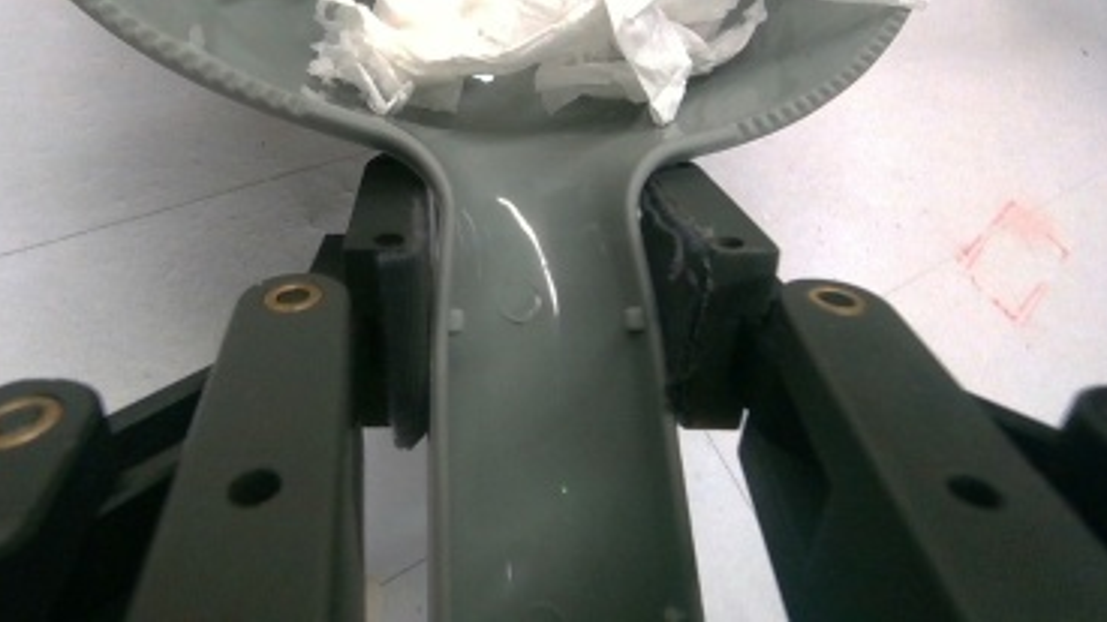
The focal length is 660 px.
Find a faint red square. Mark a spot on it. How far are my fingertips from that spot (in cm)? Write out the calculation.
Where the fingertips would meet: at (513, 233), depth ≈ 10.8 cm
Faint red square: at (1012, 253), depth ≈ 20.7 cm
Ahead = object depth - fingertip depth = 20.7 - 10.8 = 9.9 cm
Right of the fingertips ≈ 16.4 cm
Down from the fingertips ≈ 0.2 cm
Distance = √(ahead² + right² + down²) = √(9.9² + 16.4² + 0.2²) = 19.2 cm
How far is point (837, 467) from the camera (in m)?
0.06
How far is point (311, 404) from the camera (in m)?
0.06
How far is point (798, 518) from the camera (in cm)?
6.9
